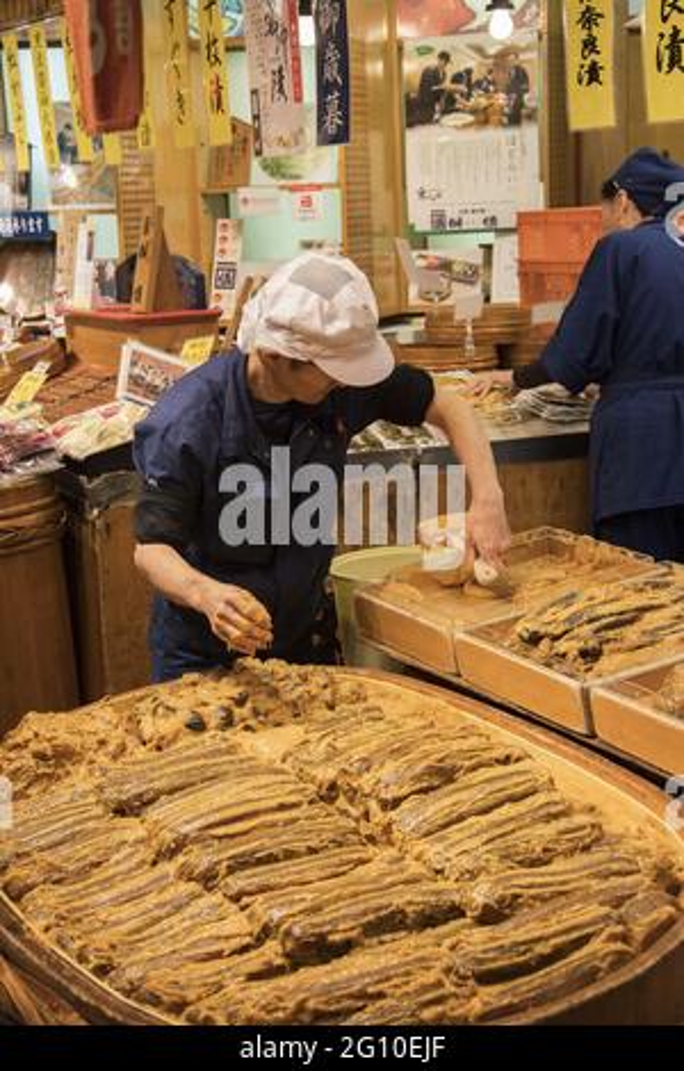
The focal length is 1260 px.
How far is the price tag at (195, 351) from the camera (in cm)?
529.1
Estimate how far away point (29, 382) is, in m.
5.92
